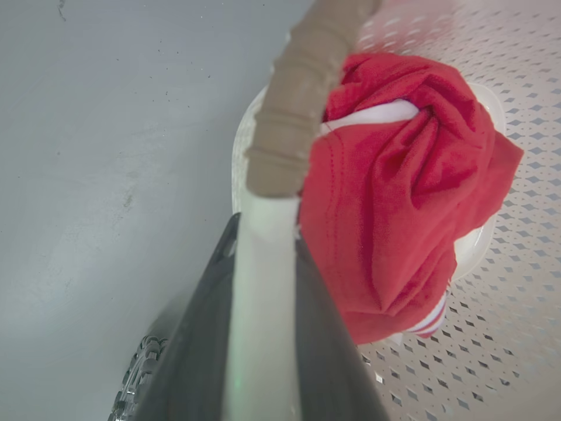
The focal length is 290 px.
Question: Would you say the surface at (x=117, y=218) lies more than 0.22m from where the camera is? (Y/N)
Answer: Y

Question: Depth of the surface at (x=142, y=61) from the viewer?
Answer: 0.405m

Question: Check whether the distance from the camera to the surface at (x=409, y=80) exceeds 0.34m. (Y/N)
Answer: N

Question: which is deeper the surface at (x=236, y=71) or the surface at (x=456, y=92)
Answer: the surface at (x=236, y=71)

